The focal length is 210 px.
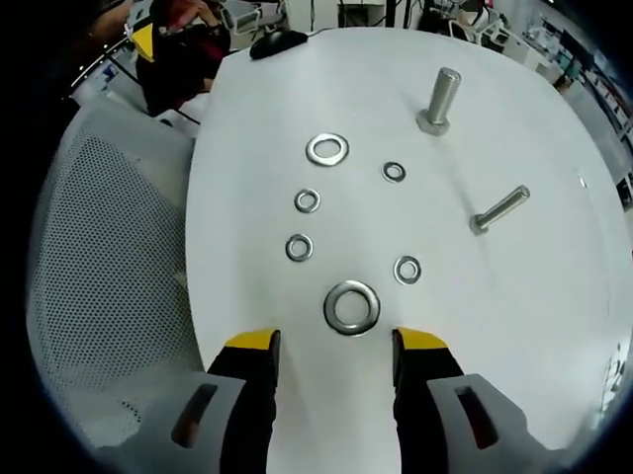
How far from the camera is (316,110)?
181 millimetres

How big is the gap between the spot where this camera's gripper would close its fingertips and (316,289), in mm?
32

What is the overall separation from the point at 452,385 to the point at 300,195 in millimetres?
147

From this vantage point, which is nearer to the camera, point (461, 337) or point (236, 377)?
point (236, 377)

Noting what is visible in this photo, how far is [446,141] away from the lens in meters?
0.16

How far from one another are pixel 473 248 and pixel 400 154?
96 mm

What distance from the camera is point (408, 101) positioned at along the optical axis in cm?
17.8

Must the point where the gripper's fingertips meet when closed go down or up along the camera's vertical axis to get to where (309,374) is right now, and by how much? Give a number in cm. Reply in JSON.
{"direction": "down", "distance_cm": 2.6}

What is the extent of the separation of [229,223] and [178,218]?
71 mm

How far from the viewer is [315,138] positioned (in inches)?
6.63

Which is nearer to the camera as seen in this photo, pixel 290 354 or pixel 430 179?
pixel 290 354

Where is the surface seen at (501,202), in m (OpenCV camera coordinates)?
(0.118, -0.025, 0.100)

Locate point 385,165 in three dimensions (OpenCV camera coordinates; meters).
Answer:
(0.049, -0.060, 0.155)

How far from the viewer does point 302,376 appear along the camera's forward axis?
4.60 inches

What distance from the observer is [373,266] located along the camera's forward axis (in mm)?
134

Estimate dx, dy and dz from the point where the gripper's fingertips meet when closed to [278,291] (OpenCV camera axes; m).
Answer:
(-0.034, -0.028, 0.009)

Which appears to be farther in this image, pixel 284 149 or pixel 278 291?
pixel 284 149

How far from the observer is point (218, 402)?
48mm

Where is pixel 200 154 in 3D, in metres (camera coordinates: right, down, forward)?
(-0.130, -0.091, 0.181)

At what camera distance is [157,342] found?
0.12 meters

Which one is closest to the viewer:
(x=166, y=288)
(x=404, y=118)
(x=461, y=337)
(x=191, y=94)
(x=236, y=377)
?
(x=236, y=377)

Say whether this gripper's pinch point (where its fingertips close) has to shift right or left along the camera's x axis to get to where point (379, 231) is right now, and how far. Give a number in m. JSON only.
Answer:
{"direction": "right", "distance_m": 0.034}

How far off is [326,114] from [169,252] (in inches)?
7.76

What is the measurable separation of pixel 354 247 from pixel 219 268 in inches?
3.95

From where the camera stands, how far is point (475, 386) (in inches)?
1.73

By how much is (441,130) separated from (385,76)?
0.382ft

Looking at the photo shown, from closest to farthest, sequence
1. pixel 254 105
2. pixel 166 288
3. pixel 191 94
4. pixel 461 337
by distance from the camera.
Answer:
pixel 461 337 < pixel 166 288 < pixel 254 105 < pixel 191 94
